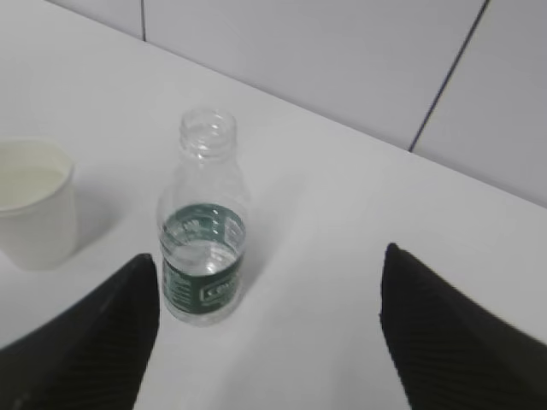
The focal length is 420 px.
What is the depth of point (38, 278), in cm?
33.5
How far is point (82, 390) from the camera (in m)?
0.07
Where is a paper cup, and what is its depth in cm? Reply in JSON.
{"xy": [33, 204], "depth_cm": 28.2}
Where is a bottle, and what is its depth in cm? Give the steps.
Position in the image: (203, 233)
Endpoints: (158, 216), (247, 216)
Apparent size = 247 − 158 = 89 px
Actual size ≈ 5.5 cm
Depth = focal length × actual size / apparent size = 420 × 5.5 / 89 = 26.0 cm
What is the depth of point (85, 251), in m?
0.36
